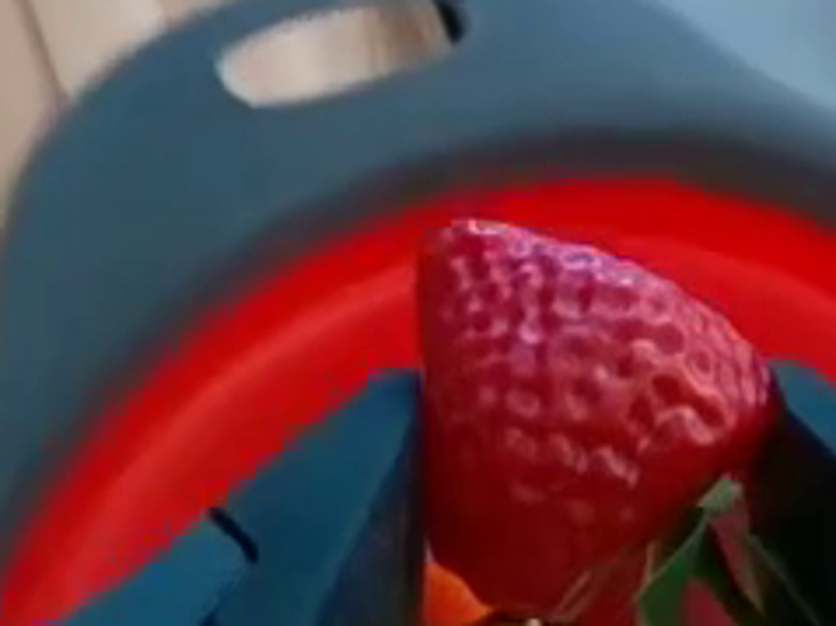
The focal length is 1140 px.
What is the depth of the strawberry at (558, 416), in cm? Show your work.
Actual size ≈ 3.3 cm
Edges: (416, 274), (671, 529)
Apparent size = √((671 − 416)² + (529 − 274)²) = 361 px
Depth = focal length × actual size / apparent size = 1140 × 3.3 / 361 = 10.4 cm
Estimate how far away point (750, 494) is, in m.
0.099
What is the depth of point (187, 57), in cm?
14.1
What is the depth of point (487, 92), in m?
0.150
